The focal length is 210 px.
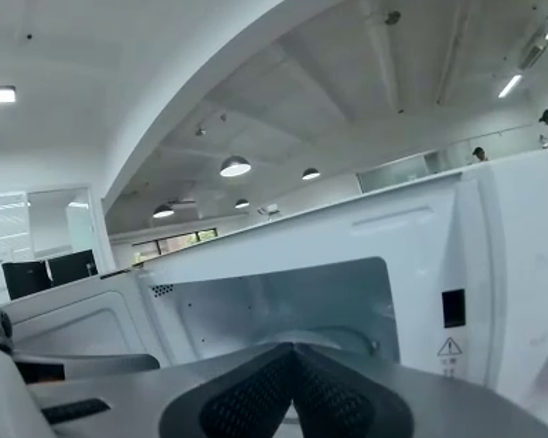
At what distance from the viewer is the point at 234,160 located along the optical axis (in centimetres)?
320.9

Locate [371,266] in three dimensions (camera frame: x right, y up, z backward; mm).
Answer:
(172, -83, -337)

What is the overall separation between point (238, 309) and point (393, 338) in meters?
0.28

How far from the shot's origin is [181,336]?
25.6 cm

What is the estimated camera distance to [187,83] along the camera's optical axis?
1271 millimetres

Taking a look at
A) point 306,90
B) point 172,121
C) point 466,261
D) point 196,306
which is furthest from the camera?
point 306,90

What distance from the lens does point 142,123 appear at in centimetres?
166.8

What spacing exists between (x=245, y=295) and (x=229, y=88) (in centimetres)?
339.1

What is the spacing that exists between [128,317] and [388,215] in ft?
0.97

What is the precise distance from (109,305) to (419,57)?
183.64 inches

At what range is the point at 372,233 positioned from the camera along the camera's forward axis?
0.326 ft

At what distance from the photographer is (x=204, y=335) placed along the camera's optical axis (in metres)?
0.30

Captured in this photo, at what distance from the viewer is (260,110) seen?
12.345ft

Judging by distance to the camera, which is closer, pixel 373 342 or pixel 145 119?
pixel 373 342

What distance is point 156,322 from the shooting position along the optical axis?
239 mm

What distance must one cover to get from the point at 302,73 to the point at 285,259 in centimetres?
371.9

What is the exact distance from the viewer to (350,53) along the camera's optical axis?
8.709 feet

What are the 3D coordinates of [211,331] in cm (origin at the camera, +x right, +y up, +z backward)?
(-10.9, -18.7, -31.7)

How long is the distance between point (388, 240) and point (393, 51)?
4.08 metres

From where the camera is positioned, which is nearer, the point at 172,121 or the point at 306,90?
the point at 172,121

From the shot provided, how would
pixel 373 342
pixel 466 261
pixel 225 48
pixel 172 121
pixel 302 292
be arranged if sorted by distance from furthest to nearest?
1. pixel 172 121
2. pixel 225 48
3. pixel 302 292
4. pixel 373 342
5. pixel 466 261

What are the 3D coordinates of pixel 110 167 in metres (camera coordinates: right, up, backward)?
(-2.014, 0.659, -2.215)

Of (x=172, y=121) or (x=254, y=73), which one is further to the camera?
(x=254, y=73)
